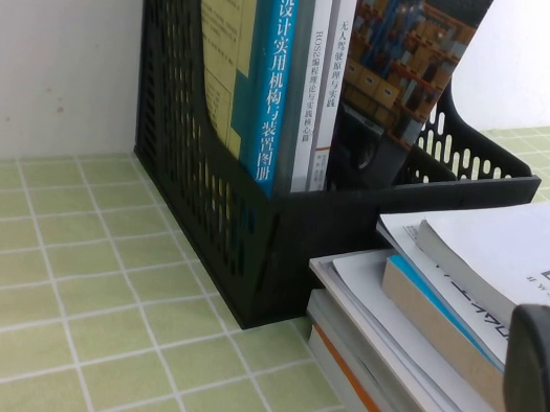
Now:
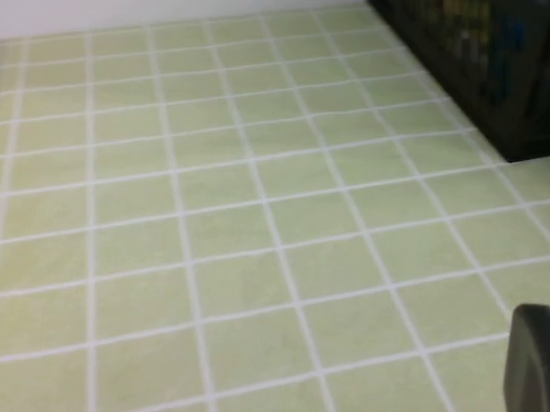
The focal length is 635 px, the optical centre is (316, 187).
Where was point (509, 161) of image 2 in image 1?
[244, 328]
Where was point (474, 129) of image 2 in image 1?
[216, 294]
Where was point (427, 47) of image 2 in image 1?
[184, 209]
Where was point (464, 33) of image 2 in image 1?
[213, 204]
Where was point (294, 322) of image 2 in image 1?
out of view
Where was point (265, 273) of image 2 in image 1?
out of view
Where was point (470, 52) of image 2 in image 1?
[216, 224]
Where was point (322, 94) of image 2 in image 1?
[72, 254]
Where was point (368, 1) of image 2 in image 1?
[135, 152]
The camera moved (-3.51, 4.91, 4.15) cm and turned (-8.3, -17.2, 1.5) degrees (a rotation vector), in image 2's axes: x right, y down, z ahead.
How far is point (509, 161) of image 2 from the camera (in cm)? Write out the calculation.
Same point in image 1: (244, 328)
Lens distortion: small
With the camera's turn undone = (244, 328) rotated by (8.3, 17.2, -1.5) degrees = (439, 234)
Disparity in y = 234 - 161 = 73 px
Pixels from centre = 234 - 187 = 47 px
Depth = (focal length · move down - pixels from centre · move ahead) / disparity = (635 · 4.91 - 47 · 4.15) / 73 = (3117.85 - 195.05) / 73 = 2922.8 / 73 = 40.0 cm
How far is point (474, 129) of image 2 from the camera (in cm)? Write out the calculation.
Same point in image 1: (216, 294)
Lens distortion: small
With the camera's turn undone = (216, 294) rotated by (8.3, 17.2, -1.5) degrees = (410, 200)
Disparity in y = 200 - 129 = 71 px
Pixels from centre = 200 - 187 = 13 px
Depth = (focal length · move down - pixels from centre · move ahead) / disparity = (635 · 4.91 - 13 · 4.15) / 71 = (3117.85 - 53.95) / 71 = 3063.9 / 71 = 43.2 cm
